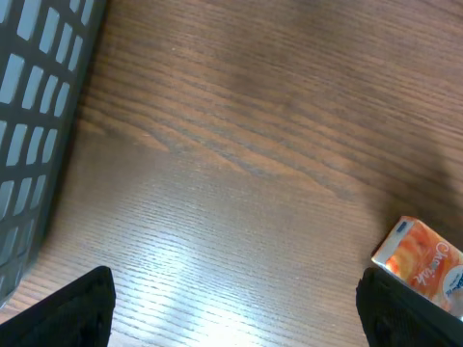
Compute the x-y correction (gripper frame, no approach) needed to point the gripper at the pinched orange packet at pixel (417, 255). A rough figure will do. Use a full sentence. Move the gripper 16 cm to the right and 11 cm down.
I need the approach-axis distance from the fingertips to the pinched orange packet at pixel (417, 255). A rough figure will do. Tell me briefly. Roughly 14 cm.
